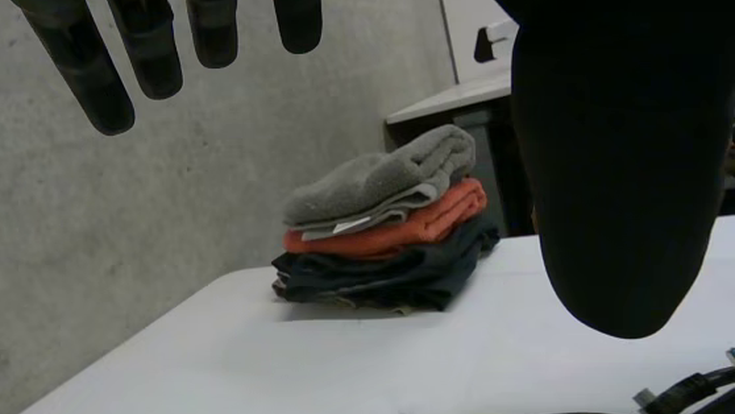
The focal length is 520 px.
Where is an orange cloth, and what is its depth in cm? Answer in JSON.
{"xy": [432, 223], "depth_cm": 57.1}
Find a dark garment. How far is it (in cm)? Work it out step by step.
Location: (428, 273)
Edge pixels: (283, 297), (477, 259)
Size in pixels = sqrt((477 - 283)**2 + (297 - 259)**2) = 198 px
Actual size ~ 23.8 cm
Distance = focal length * actual size / size in pixels = 520 * 23.8 / 198 = 62.5 cm
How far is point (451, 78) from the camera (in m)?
2.62
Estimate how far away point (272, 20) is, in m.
1.23
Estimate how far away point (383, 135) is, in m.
1.78
